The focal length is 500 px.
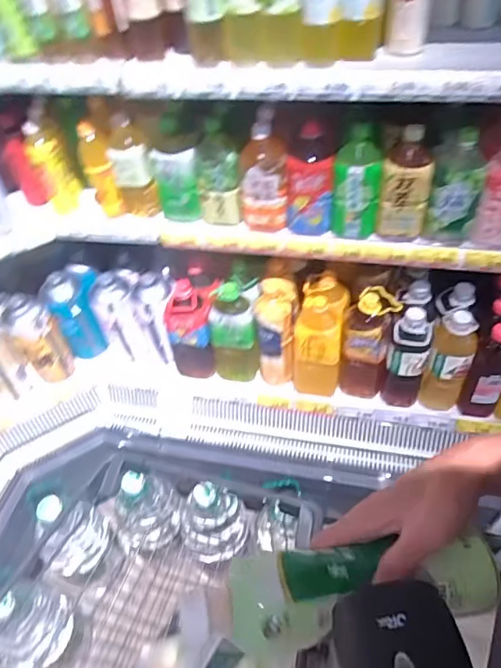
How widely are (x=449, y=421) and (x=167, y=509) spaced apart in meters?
0.71

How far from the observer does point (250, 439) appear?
1.24 meters

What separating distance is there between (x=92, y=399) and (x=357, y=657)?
3.888 feet

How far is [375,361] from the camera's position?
1.13 metres

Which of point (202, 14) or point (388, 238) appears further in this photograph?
point (388, 238)

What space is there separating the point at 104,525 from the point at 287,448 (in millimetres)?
495

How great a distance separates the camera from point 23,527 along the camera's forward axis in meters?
1.17

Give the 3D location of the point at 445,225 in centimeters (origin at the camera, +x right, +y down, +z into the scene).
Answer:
(36.2, -20.2, 92.9)

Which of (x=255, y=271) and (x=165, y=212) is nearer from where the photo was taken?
(x=165, y=212)

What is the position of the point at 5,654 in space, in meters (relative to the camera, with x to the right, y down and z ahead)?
(-0.512, 0.671, 1.048)

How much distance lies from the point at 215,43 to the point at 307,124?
200mm

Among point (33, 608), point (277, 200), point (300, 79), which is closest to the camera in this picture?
point (300, 79)

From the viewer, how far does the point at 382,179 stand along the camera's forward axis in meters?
0.89

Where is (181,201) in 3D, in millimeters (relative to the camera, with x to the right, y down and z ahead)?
(-143, -274, 1036)

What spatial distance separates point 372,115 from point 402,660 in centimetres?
80.7

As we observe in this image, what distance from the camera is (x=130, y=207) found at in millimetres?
1089

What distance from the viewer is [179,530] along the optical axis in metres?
1.24

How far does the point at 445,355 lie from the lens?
104.6 cm

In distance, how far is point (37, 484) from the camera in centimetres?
122.3

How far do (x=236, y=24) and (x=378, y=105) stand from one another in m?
0.26

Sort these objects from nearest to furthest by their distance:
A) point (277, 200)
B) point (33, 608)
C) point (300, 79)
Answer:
point (300, 79) < point (277, 200) < point (33, 608)

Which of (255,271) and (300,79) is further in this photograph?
(255,271)

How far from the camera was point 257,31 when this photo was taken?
30.87 inches
